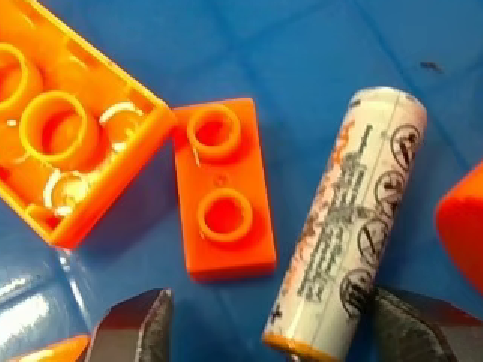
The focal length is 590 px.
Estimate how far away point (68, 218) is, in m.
0.107
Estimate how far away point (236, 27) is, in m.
0.128
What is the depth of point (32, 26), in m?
0.118
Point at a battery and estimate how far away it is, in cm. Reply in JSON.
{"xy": [329, 280], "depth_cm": 10.1}
